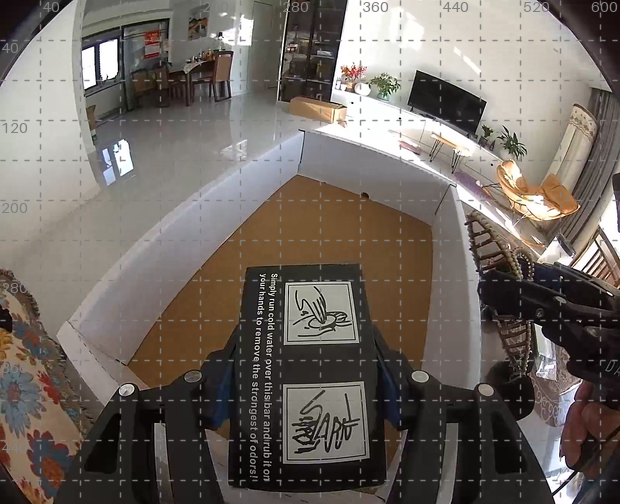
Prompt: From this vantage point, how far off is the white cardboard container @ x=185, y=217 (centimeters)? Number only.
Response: 21.4

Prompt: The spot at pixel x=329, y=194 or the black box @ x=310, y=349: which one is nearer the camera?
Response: black box @ x=310, y=349

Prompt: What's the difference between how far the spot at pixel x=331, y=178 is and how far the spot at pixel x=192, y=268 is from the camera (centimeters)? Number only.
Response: 15.4

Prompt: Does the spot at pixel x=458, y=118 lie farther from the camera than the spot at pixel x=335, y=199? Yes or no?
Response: Yes

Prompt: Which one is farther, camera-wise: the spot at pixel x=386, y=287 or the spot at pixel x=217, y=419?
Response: spot at pixel x=386, y=287

